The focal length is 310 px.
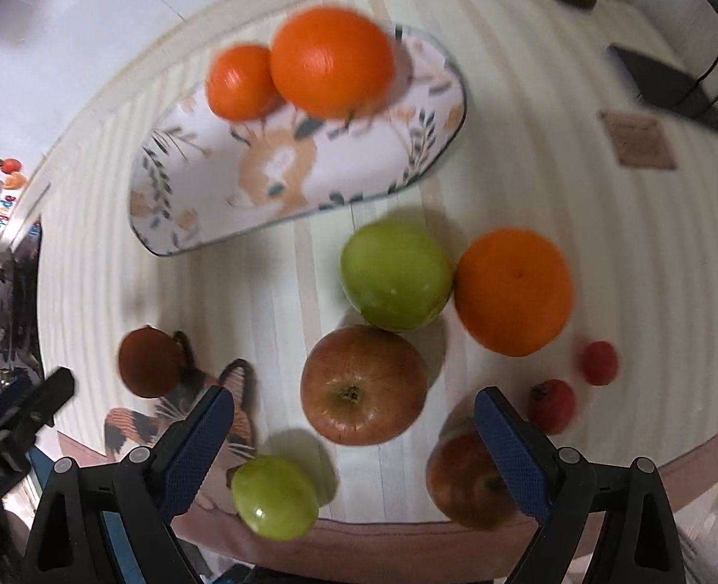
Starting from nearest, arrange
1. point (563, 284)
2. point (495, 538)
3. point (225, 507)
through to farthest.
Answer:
point (563, 284) < point (495, 538) < point (225, 507)

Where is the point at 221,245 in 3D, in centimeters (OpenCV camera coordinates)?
(-10.2, -3.5, 21.4)

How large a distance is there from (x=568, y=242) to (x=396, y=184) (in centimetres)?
11.1

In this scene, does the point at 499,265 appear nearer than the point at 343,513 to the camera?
Yes

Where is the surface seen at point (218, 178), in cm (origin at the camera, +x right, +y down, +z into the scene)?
(-10.6, -8.7, 21.0)

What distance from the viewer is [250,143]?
20.5 cm

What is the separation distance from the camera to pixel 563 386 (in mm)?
137

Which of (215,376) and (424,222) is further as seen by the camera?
(215,376)

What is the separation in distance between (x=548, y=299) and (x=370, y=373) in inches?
3.31

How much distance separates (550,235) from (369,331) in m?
0.123

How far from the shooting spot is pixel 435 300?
5.27 inches

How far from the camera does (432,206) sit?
0.585 feet

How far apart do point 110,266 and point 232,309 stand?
7.31 inches

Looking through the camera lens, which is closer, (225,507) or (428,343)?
(428,343)

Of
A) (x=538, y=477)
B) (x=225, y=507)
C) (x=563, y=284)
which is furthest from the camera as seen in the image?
(x=225, y=507)

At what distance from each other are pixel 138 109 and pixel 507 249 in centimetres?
42.6

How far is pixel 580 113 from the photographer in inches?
6.07

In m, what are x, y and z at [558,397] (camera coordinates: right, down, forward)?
(0.106, 0.055, 0.134)

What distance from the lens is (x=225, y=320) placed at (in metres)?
0.208

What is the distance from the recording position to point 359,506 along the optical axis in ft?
0.581

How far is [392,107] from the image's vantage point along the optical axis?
0.587ft

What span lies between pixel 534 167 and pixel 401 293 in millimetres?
127

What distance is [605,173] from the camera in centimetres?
15.0
